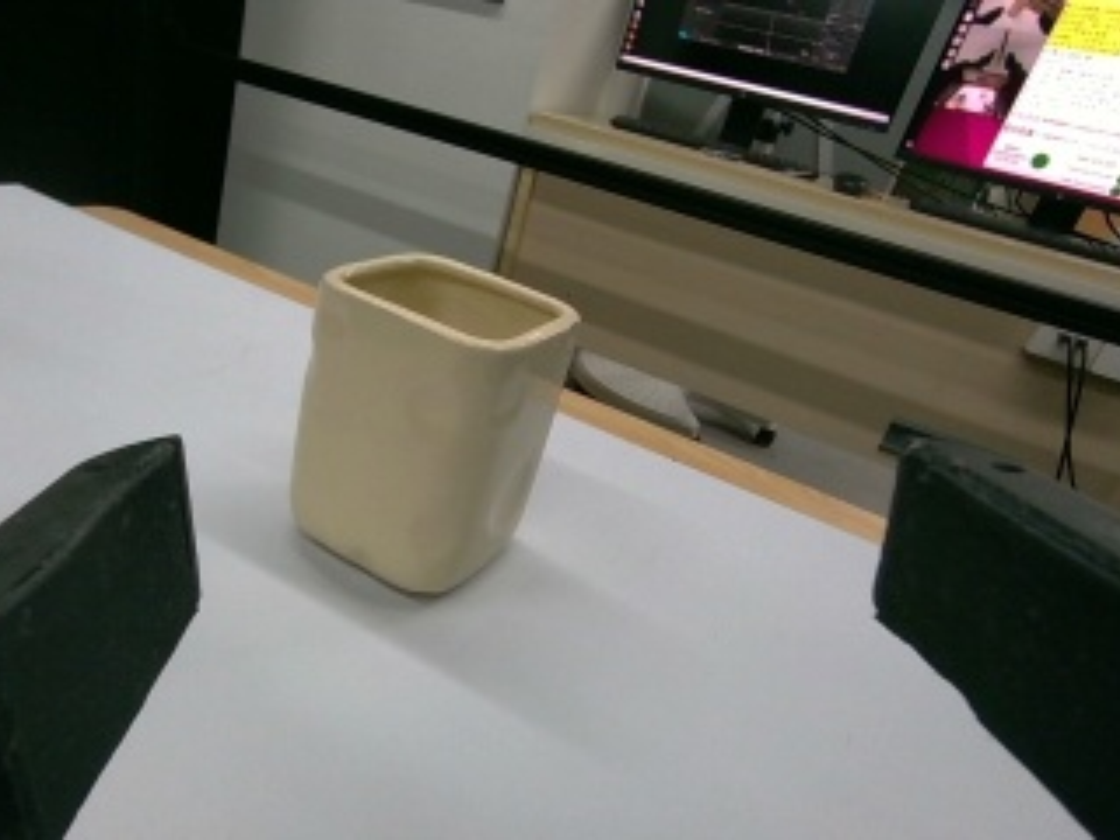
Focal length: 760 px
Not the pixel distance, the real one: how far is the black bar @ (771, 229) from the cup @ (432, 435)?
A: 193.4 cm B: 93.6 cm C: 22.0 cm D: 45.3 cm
B
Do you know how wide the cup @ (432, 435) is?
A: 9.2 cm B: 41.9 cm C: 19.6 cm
A
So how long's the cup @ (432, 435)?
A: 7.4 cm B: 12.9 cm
B
